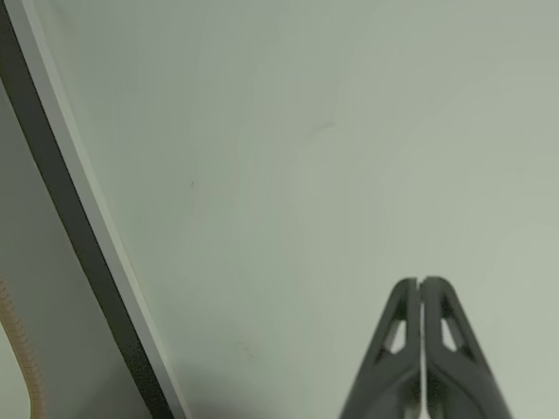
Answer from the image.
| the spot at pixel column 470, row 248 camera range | 58 centimetres |
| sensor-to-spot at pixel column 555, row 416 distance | 66 centimetres |
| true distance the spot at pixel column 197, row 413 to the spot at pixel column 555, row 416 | 63 centimetres |
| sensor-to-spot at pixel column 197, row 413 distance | 86 centimetres |
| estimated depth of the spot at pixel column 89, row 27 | 60 centimetres |
